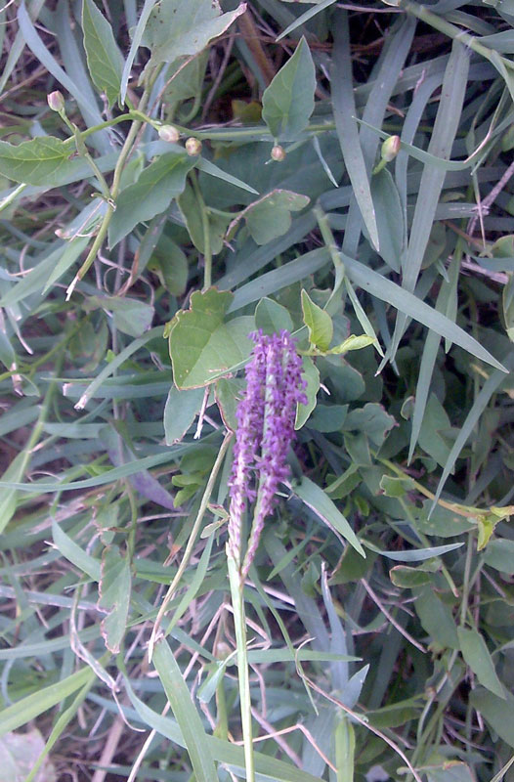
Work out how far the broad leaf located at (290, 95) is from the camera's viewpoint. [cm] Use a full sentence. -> From the lens, the broad leaf located at (290, 95) is about 19.5 centimeters away.
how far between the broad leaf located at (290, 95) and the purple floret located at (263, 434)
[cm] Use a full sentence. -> In the real scene, the broad leaf located at (290, 95) and the purple floret located at (263, 434) are separated by 7.6 centimeters, point to point.
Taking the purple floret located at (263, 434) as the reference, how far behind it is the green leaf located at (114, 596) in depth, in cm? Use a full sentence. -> Depth-wise, the green leaf located at (114, 596) exceeds the purple floret located at (263, 434) by 4.3 centimeters.
